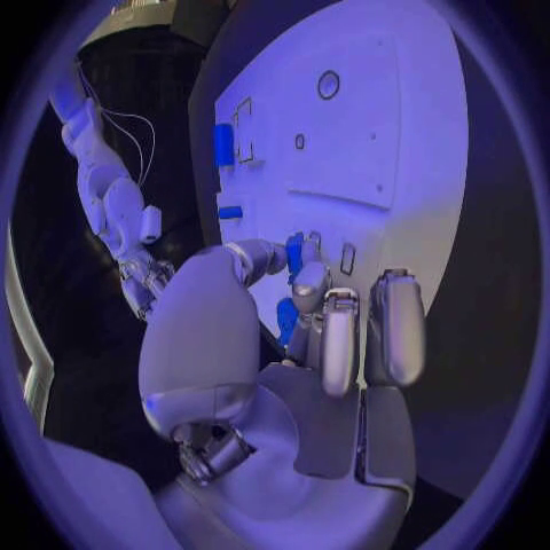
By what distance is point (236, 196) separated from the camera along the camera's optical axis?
0.239 metres

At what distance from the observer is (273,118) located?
0.434 ft

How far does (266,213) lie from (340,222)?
0.104m

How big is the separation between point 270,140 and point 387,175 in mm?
123

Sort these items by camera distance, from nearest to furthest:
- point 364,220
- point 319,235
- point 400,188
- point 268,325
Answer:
point 400,188
point 364,220
point 319,235
point 268,325

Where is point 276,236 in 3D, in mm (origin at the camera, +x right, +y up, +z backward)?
(-1, 40, -195)

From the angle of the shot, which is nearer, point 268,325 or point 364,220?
point 364,220

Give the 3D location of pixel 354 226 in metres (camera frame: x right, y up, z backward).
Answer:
(0.062, 0.032, -0.114)

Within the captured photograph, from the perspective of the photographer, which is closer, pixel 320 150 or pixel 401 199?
pixel 401 199

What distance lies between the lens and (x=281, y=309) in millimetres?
231

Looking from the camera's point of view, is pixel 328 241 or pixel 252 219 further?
pixel 252 219

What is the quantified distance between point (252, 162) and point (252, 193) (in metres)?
0.039

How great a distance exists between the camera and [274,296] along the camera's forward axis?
0.840 ft

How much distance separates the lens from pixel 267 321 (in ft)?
1.013

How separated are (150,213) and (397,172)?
33.5cm

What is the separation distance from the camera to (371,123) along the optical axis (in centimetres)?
7.4

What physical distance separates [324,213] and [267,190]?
0.267 feet

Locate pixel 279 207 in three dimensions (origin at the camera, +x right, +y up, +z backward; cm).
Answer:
(0.2, 6.3, -17.5)

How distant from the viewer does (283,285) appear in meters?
0.225

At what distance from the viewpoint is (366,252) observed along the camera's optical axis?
0.113 metres

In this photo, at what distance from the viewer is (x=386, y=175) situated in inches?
3.18

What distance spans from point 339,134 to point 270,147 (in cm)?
8.4

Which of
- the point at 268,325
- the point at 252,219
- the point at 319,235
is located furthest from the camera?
the point at 268,325
